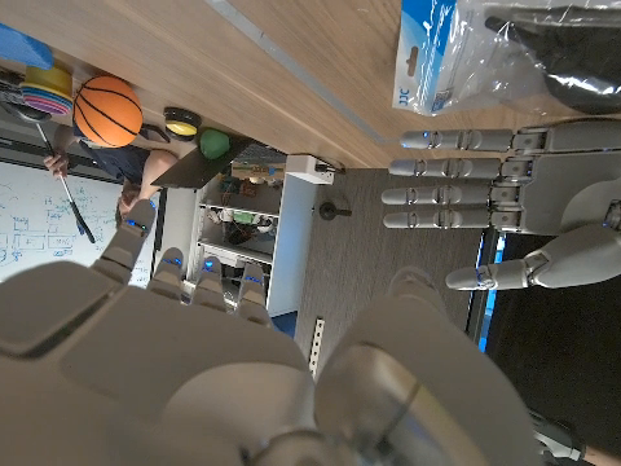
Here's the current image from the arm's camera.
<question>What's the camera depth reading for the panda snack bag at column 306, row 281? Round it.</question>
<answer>I don't see any panda snack bag in this image.</answer>
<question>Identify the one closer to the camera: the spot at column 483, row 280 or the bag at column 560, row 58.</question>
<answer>The bag at column 560, row 58 is nearer the lens.</answer>
